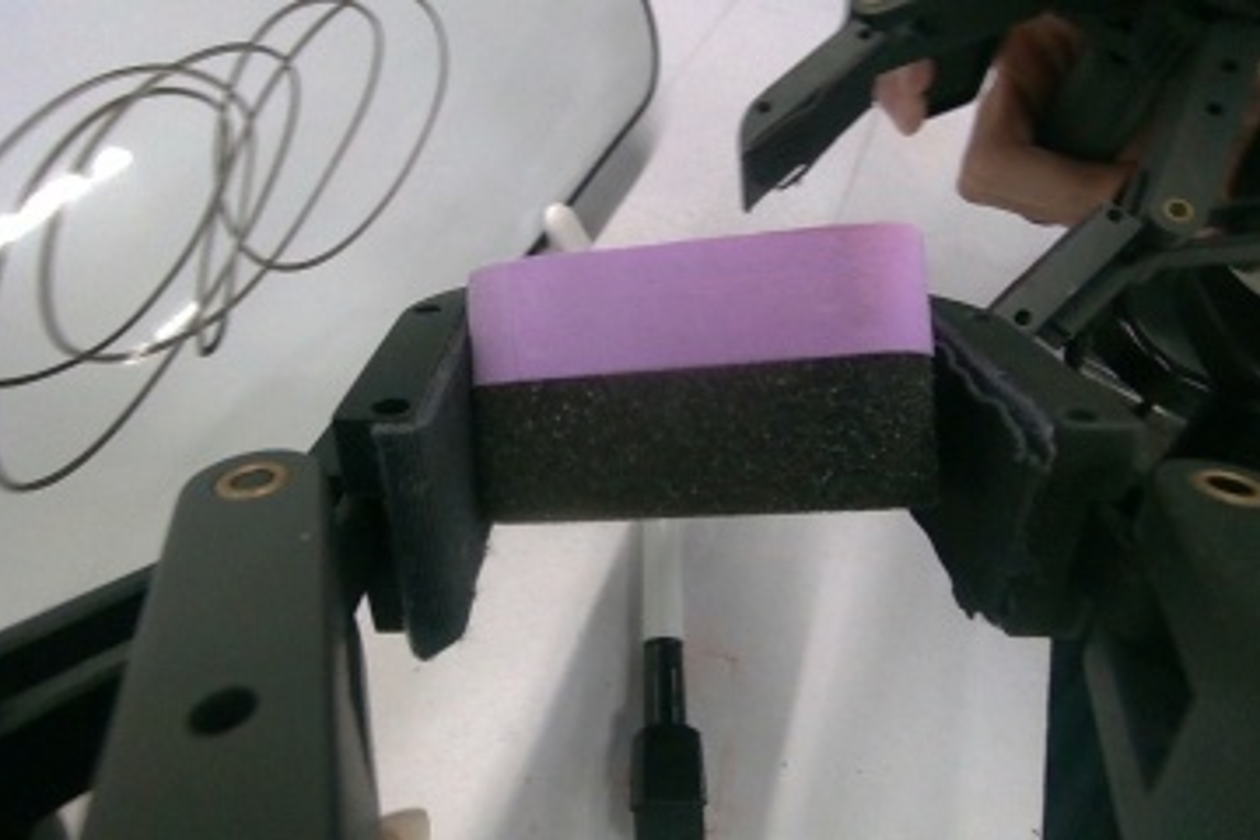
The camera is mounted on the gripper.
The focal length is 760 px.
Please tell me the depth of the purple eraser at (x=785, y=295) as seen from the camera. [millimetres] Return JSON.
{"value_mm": 91}
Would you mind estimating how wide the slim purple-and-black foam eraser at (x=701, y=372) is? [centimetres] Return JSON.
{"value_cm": 3}
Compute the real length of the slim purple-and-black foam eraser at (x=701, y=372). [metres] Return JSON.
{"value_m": 0.06}
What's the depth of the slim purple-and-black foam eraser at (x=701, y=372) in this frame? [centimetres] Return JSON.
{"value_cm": 9}
